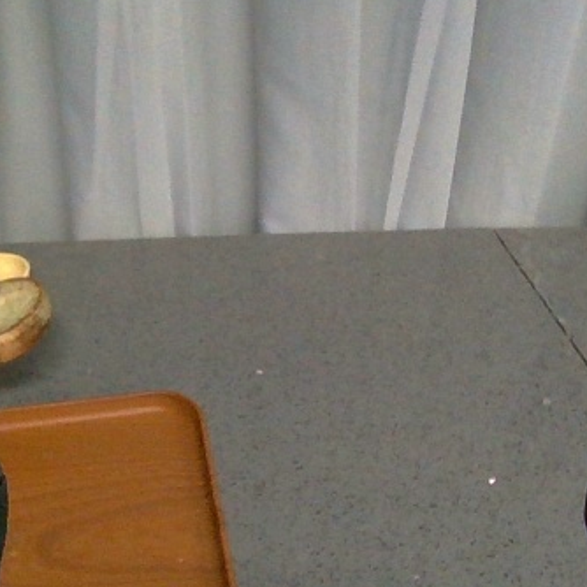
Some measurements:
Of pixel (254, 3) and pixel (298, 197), pixel (298, 197) is lower.
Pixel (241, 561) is 0.0 cm above the tabletop.
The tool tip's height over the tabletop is 23.9 cm.
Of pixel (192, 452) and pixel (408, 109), pixel (408, 109) is higher.
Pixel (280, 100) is 13.7 cm above the tabletop.
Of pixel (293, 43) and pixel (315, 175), pixel (315, 175) is lower.
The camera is 31.4 cm above the tabletop.
